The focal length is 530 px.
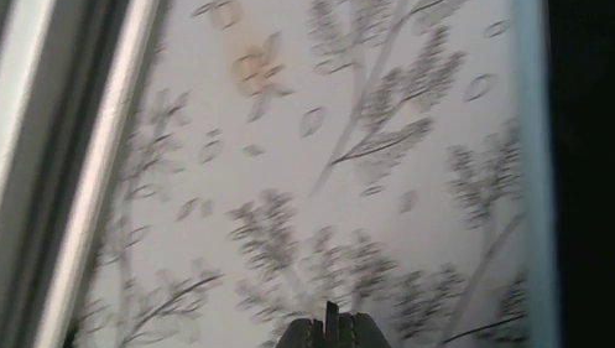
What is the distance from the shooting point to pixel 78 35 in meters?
0.120

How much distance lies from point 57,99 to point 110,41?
0.059 ft

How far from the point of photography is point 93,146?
12.2 centimetres

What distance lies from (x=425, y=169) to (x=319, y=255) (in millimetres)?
30

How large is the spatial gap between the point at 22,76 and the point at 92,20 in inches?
0.78

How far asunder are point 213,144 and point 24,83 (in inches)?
1.76

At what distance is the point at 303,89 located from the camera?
117mm

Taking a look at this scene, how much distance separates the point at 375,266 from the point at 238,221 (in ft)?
0.106

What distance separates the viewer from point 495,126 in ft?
0.373

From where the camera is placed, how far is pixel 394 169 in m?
0.116

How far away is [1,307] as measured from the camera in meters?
0.126

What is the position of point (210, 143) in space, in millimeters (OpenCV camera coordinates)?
(-22, -7, 120)

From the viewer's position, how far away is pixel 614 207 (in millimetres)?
105

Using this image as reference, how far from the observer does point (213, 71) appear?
0.119 meters

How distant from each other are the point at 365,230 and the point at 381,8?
4.9 cm

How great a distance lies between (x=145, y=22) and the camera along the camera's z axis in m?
0.120

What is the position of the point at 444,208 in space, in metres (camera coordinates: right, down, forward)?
(0.030, 0.008, 0.116)

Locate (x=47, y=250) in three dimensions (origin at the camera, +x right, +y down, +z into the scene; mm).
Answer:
(-60, 18, 125)
